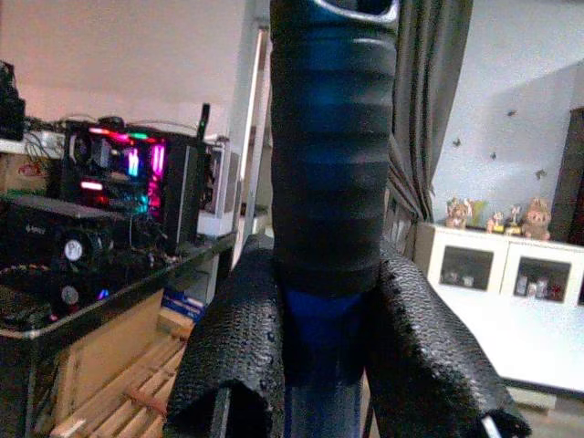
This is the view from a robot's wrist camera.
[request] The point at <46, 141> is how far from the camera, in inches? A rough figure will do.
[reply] Maybe 51 in.
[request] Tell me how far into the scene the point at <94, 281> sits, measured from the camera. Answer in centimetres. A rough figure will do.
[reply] It's 95 cm away.
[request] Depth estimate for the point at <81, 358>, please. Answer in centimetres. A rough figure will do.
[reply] Its depth is about 81 cm.
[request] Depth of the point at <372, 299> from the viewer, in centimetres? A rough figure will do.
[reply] It's roughly 8 cm from the lens.
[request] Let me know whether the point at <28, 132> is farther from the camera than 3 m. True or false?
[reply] False
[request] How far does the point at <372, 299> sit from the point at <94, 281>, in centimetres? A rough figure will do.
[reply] Just about 104 cm.
